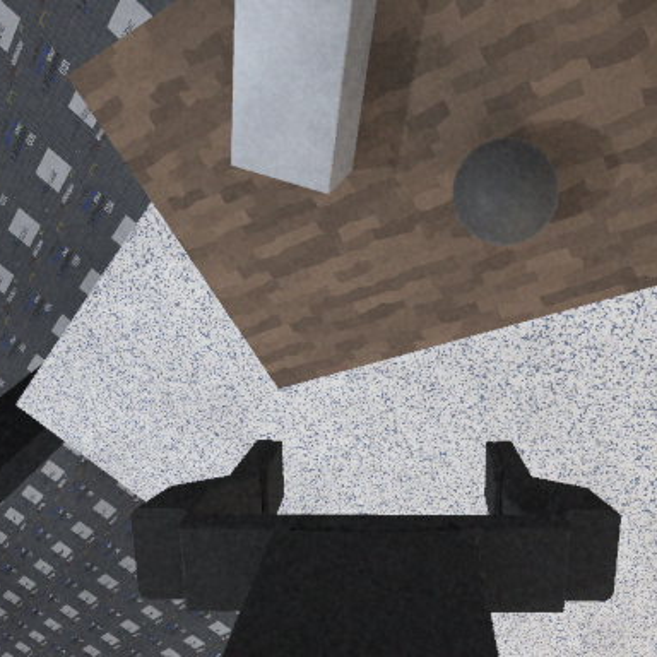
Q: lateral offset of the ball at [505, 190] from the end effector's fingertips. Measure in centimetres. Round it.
right 6
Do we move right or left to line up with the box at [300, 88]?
left
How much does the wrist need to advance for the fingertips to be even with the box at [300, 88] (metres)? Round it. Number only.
0.21
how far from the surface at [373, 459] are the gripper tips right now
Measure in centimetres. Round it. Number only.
40
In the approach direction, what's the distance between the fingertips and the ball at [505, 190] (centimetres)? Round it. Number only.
18
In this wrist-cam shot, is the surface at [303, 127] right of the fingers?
No.
